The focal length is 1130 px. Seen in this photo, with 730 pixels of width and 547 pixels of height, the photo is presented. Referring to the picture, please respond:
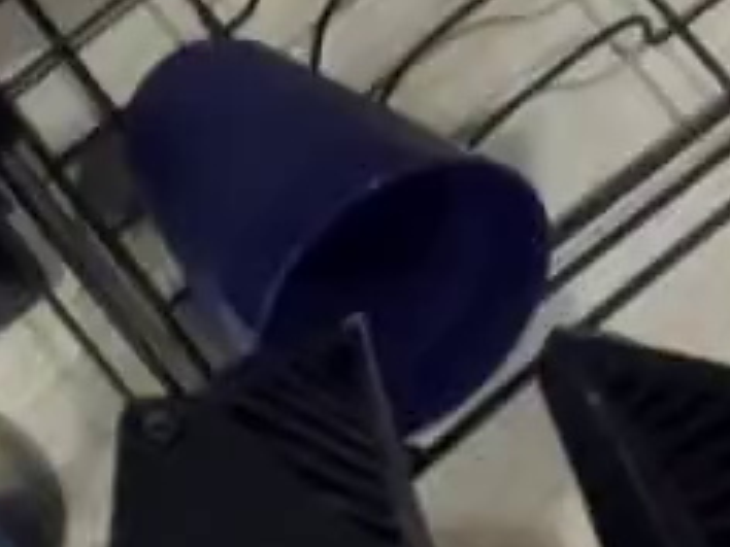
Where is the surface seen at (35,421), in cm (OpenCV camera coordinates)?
(-9.9, 4.5, 32.9)

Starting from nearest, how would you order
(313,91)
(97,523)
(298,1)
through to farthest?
1. (313,91)
2. (97,523)
3. (298,1)

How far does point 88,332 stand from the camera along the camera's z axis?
13.19 inches

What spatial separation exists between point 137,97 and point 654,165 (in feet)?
0.538

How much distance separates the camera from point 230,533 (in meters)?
0.134

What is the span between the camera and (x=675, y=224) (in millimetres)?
365

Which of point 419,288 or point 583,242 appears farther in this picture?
point 583,242

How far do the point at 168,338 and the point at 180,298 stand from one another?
0.043 feet

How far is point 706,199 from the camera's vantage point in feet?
1.207

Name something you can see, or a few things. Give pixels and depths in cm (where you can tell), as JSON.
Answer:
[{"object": "navy cup", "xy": [341, 242]}, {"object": "rack", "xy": [706, 29], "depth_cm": 37.3}]

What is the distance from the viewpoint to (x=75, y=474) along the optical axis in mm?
329

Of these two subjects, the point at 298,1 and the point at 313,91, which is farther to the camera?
the point at 298,1

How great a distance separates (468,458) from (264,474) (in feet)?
0.686

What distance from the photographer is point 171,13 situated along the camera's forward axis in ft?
1.146

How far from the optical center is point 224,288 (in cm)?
24.4

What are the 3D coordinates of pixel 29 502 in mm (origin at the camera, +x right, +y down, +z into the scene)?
(-100, 69, 326)

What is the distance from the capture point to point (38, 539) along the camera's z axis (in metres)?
0.325

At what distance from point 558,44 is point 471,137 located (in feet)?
0.134
